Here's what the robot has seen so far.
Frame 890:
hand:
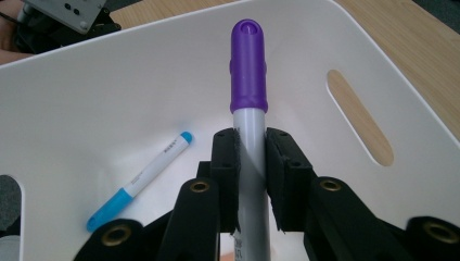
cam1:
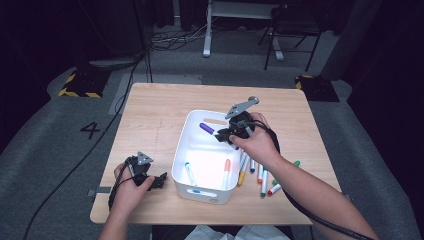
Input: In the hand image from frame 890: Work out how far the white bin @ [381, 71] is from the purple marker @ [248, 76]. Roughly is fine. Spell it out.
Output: nine centimetres
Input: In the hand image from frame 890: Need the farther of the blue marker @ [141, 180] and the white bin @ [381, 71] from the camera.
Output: the blue marker
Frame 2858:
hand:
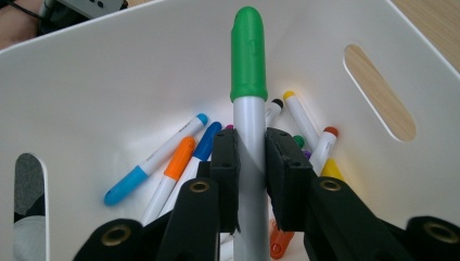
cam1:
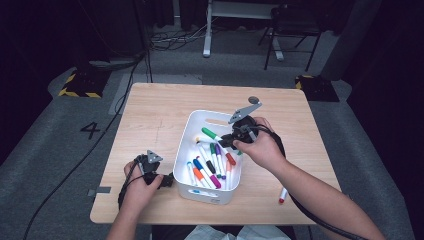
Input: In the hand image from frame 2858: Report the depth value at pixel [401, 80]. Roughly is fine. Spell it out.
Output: fifteen centimetres
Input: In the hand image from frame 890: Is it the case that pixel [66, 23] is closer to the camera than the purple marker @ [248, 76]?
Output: no
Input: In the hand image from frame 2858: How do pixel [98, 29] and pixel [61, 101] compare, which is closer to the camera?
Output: pixel [98, 29]
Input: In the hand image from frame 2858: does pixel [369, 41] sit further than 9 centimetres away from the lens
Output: yes
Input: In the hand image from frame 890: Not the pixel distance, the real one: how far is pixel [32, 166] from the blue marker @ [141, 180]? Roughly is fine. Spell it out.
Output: nine centimetres
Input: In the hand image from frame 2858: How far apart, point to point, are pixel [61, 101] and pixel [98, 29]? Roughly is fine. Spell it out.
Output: seven centimetres
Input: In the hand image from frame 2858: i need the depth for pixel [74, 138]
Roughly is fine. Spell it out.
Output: twenty-one centimetres
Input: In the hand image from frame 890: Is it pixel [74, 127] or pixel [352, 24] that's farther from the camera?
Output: pixel [74, 127]
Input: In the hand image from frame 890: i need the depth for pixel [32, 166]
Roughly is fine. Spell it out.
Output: nineteen centimetres
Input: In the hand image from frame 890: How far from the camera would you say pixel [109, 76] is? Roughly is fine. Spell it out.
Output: eighteen centimetres
